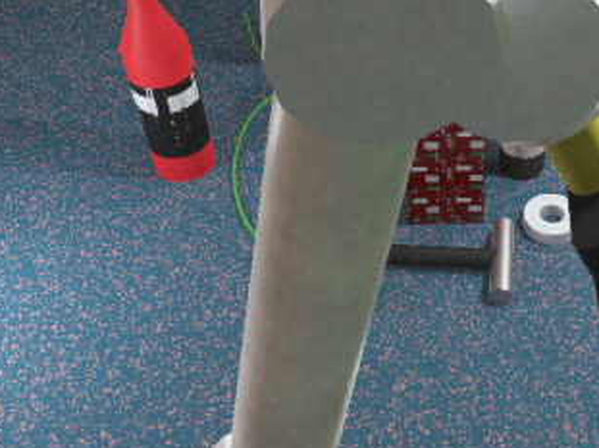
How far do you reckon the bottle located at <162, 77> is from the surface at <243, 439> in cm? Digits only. 55.6
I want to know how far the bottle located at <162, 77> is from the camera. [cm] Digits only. 109.8
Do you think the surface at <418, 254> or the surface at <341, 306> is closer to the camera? surface at <341, 306>
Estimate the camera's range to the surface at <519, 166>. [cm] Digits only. 113.1
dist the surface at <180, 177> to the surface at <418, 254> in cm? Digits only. 33.8
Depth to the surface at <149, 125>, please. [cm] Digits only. 115.9
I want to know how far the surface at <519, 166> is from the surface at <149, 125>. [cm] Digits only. 45.5
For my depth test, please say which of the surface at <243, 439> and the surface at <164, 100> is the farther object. surface at <164, 100>
